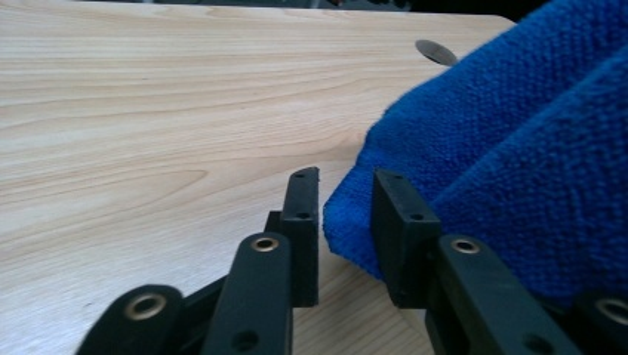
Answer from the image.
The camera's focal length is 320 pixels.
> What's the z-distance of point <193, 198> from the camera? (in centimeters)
15.6 centimeters
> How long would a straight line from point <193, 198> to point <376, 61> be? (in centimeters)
21.5 centimeters
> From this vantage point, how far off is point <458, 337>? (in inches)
2.5 inches
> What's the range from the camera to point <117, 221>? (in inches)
5.5 inches
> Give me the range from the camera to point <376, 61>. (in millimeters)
293 millimeters
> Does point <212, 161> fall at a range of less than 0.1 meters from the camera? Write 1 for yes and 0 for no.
0
